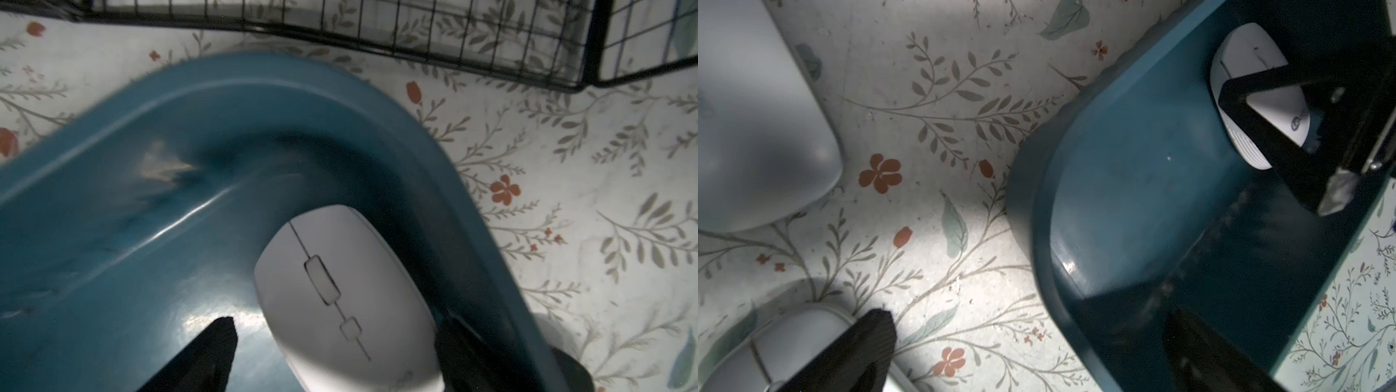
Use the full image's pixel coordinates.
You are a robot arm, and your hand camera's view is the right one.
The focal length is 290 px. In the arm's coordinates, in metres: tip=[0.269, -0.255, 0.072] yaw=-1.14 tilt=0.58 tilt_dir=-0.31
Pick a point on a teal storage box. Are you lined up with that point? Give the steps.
Teal storage box: pixel (1150, 191)
Where the gripper would land: (979, 258)
Offset right in the image ≈ 0.108 m
Offset up in the image ≈ 0.027 m
Image right, in the arm's axes = (cos(yaw), sin(yaw)) = (cos(-1.14), sin(-1.14)) = (0.418, -0.909)
Image up, in the arm's axes = (-sin(yaw), cos(yaw)) = (0.909, 0.418)
Move = offset right × image right + offset up × image up = 0.108 × (0.418, -0.909) + 0.027 × (0.909, 0.418) = (0.070, -0.087) m
New position = tip + move = (0.269, -0.255) + (0.070, -0.087) = (0.339, -0.342) m
Length of the move = √(0.070² + (-0.087)²) = 0.112 m
Lined up (within 0.02 m)? 0.112 ≥ 0.02, so no
